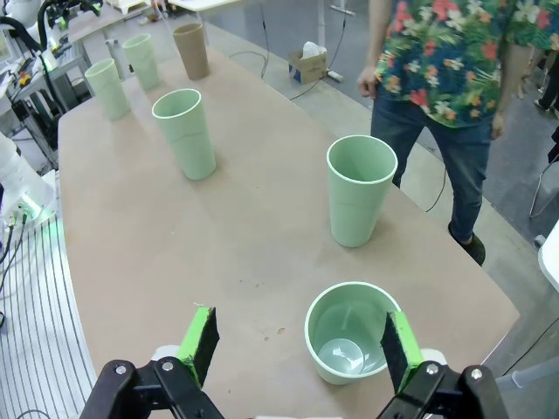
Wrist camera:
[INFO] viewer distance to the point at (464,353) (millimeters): 372
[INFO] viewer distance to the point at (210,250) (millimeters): 510
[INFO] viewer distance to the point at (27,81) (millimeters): 1571
